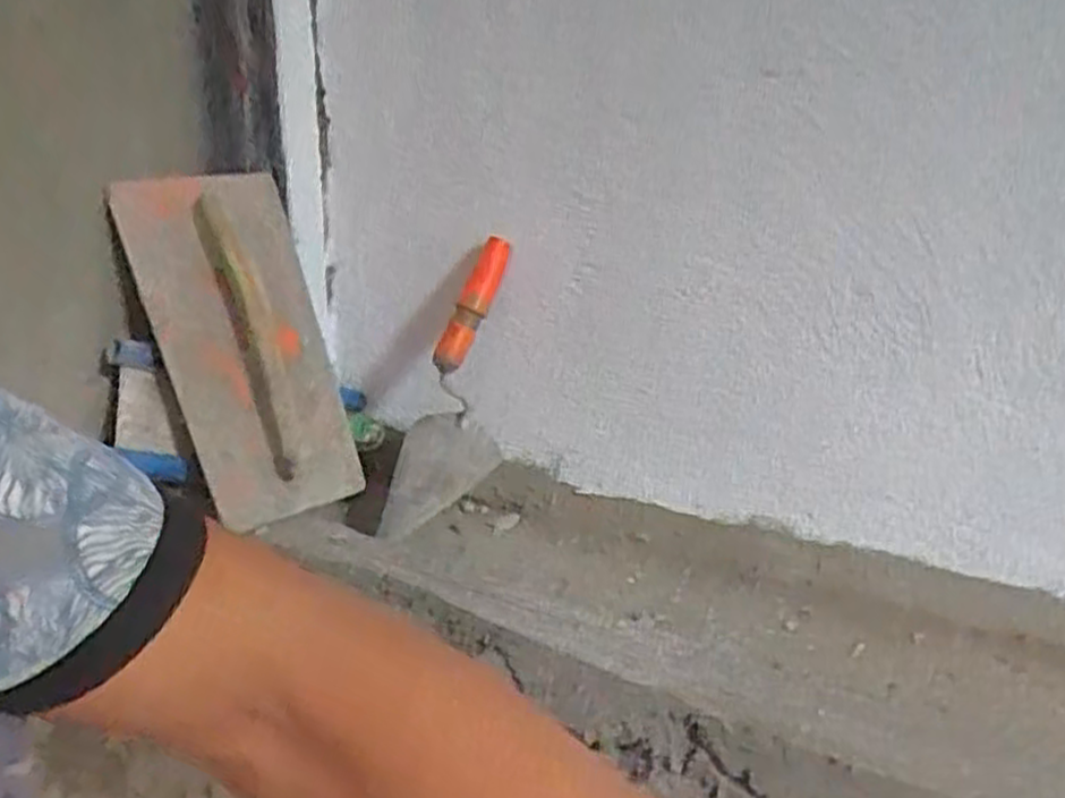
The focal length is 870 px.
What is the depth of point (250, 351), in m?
0.764
